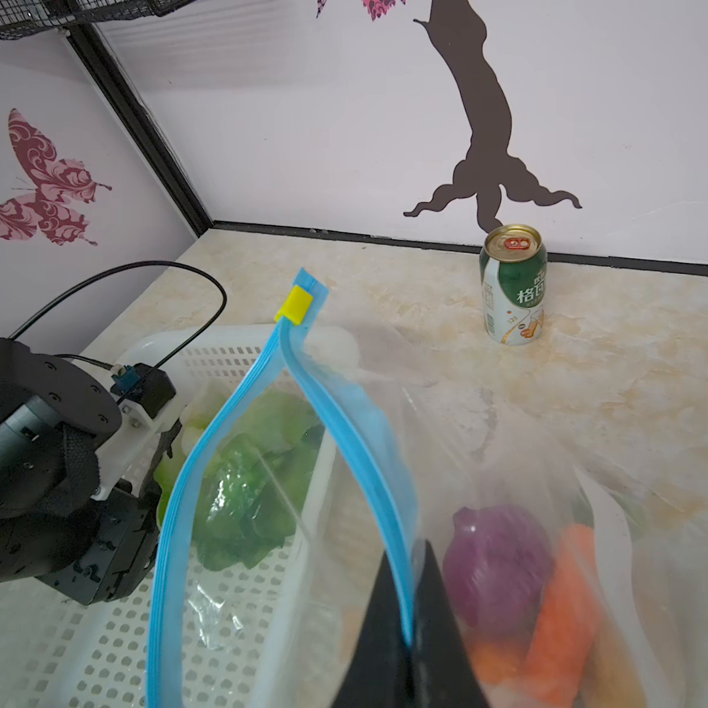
Input: Judging by the image, how wide do you think the can is? Roughly is fine.
Output: 60 mm
Input: Work out how far the bag is from the camera's viewpoint. Roughly is fine.
Output: 83 mm
Input: Give me the longest visible dimension of the can. Roughly is fine.
Output: 119 mm
Input: How far off is the bag at pixel x=350, y=458 from the can at pixel x=512, y=256? Roughly is fine.
Output: 322 mm
